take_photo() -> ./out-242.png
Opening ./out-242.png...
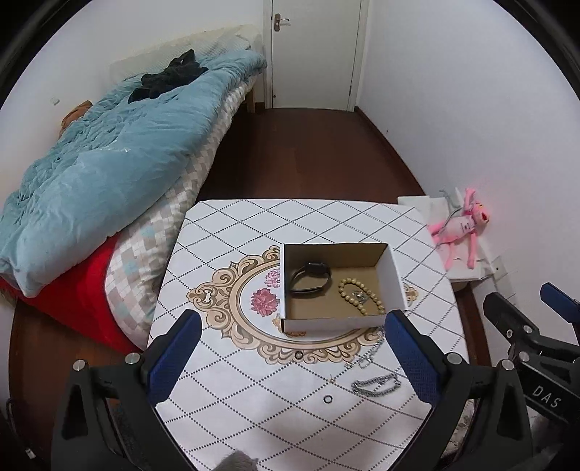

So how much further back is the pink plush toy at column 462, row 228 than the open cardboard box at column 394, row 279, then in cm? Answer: approx. 37.7 cm
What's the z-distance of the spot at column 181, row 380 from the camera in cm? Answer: approx. 26.5 cm
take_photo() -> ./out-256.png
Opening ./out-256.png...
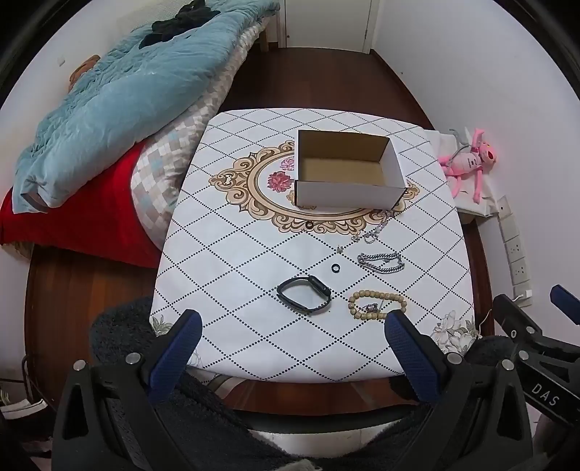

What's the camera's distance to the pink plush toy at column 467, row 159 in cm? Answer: approx. 64.5 cm
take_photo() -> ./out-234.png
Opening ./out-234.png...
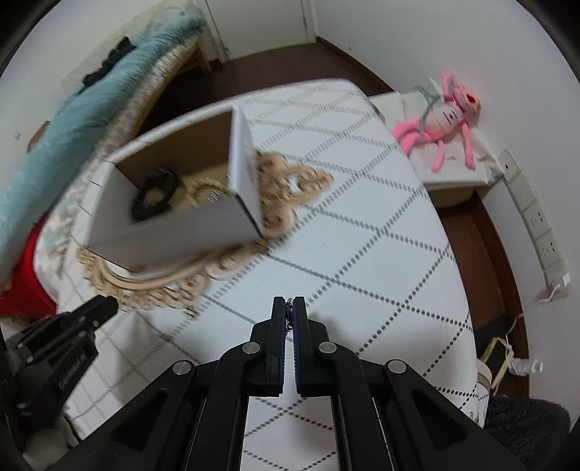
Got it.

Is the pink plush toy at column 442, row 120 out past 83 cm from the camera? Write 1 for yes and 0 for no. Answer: 0
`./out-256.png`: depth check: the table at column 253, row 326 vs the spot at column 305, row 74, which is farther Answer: the spot at column 305, row 74
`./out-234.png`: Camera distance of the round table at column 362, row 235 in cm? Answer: approx. 18.8 cm
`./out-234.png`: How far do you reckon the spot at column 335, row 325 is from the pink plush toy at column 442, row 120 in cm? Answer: approx. 68.1 cm
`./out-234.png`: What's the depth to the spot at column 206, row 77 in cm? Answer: approx. 142.4 cm
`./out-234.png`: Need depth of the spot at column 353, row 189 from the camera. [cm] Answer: approx. 20.8 cm
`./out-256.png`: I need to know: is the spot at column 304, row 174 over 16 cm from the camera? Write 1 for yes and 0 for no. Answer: 1
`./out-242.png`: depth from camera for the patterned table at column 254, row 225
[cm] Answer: approx. 44.8 cm
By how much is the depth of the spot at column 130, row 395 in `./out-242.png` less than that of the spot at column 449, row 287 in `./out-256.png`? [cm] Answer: 27.5 cm
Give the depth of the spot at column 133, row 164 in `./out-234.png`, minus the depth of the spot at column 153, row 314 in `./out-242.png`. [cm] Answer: -14.2 cm
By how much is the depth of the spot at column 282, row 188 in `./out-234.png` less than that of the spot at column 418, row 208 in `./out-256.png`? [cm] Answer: 15.2 cm
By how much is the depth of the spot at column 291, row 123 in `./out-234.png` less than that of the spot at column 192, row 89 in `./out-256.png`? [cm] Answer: 16.2 cm
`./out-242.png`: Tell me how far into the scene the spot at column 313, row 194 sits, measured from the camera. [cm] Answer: approx. 117.5 cm
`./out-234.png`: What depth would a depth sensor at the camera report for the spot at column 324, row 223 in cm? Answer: approx. 19.9 cm
